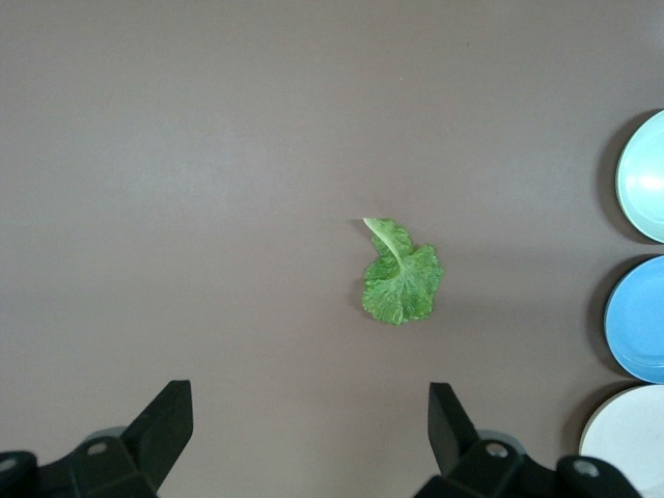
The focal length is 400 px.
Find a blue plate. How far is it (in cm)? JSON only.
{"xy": [635, 310], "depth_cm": 59.5}
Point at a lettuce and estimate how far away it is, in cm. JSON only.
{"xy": [402, 280], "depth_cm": 58.4}
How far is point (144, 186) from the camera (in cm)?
58.3
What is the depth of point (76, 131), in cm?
57.3
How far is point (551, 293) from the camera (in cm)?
60.7
